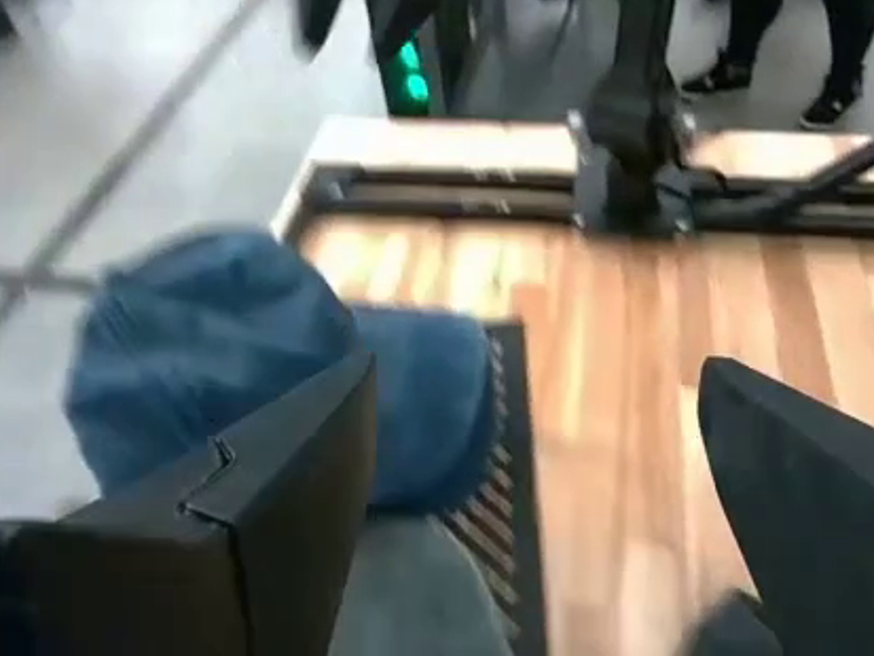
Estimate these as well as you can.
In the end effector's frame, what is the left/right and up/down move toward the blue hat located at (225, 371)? left: 14.5 cm and down: 11.0 cm
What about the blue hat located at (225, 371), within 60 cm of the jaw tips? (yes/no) yes
